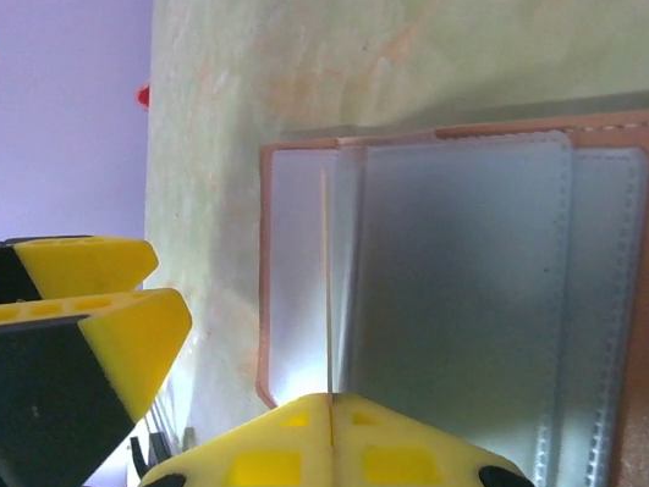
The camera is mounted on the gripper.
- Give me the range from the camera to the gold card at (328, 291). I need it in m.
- Around 0.154 m
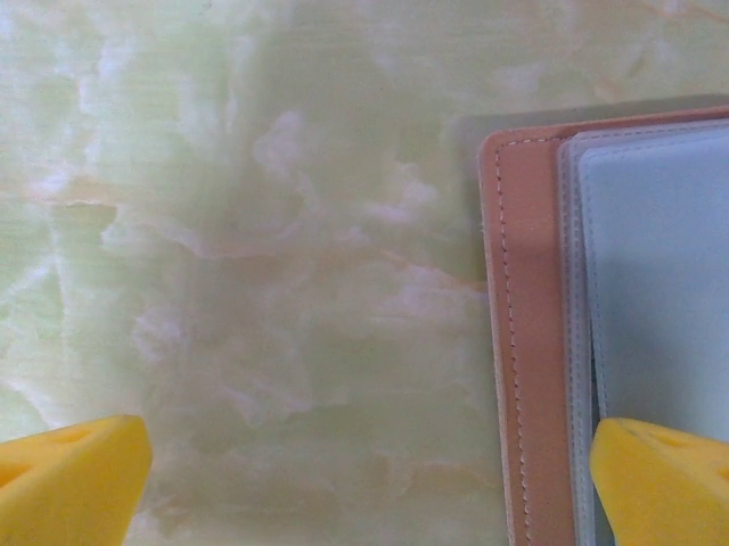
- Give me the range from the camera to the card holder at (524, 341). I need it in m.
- Around 0.097 m
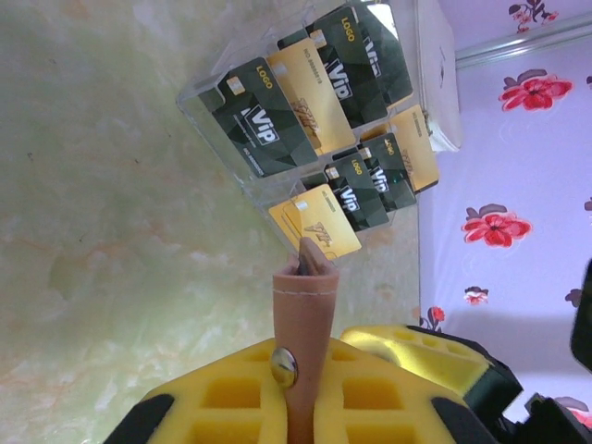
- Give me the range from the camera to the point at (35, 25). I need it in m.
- Around 0.165 m
